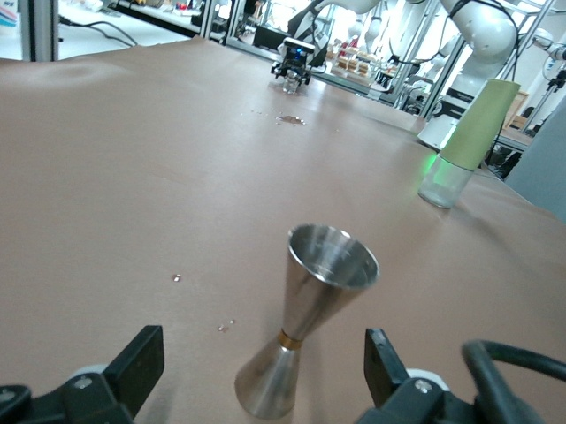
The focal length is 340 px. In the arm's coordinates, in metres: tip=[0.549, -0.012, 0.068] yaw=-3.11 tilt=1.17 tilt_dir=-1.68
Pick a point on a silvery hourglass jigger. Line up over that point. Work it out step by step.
Silvery hourglass jigger: pixel (307, 328)
Going straight down, the gripper lands: below the image
Error right in the image ~ 0.023 m
Error up in the image ~ 0.017 m
Image right, in the arm's axes = (cos(yaw), sin(yaw)) = (cos(-3.11), sin(-3.11)) = (-1.000, -0.032)
Image up, in the arm's axes = (-sin(yaw), cos(yaw)) = (0.032, -1.000)
Move = error right * image right + error up * image up = 0.023 * (-1.000, -0.032) + 0.017 * (0.032, -1.000) = (-0.022, -0.018) m
New position = tip + move = (0.549, -0.012) + (-0.022, -0.018) = (0.527, -0.030) m
Length of the move = sqrt((-0.022)**2 + (-0.018)**2) = 0.028 m
Lined up already (within 0.02 m)? 0.028 >= 0.02, so no
